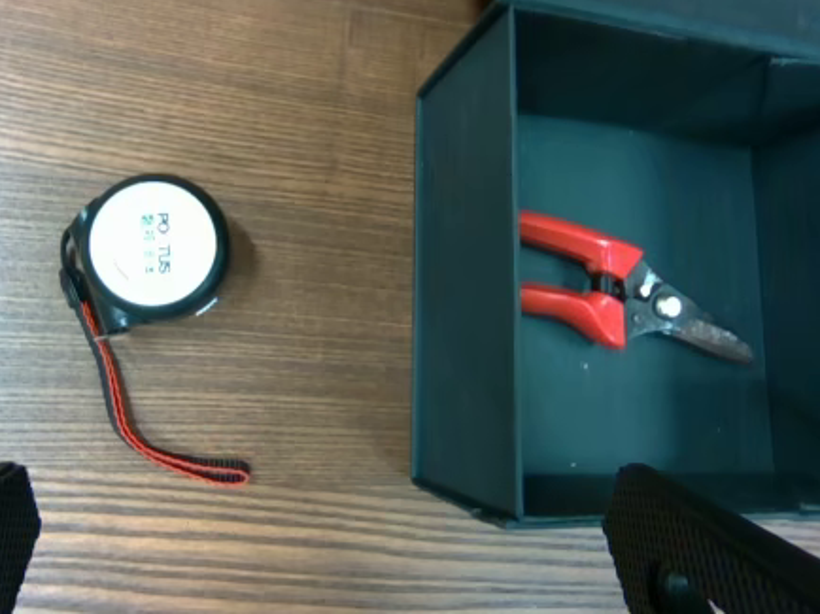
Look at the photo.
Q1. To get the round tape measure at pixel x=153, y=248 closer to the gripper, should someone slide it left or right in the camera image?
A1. Right

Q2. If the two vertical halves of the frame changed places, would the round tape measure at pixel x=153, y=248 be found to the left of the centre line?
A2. No

